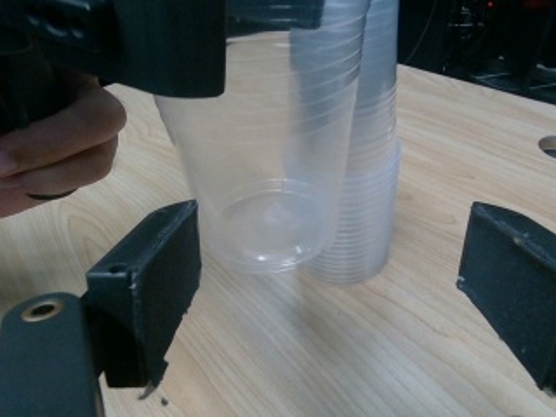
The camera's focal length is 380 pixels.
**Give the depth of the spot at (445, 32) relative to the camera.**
149.9 centimeters

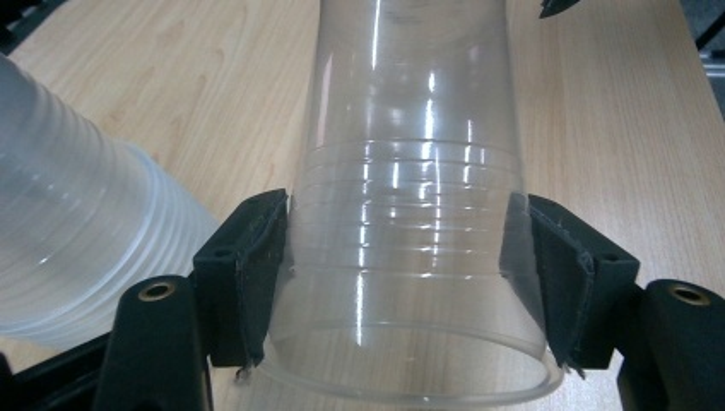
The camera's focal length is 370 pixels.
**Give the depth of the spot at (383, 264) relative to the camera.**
7.0 centimeters

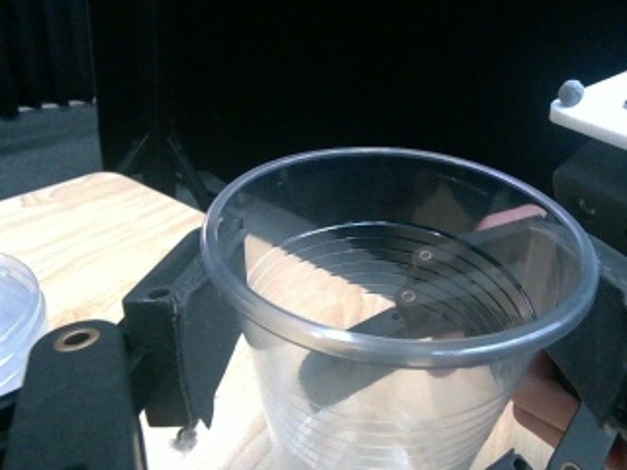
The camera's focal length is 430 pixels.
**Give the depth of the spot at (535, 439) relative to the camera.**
30.7 centimeters

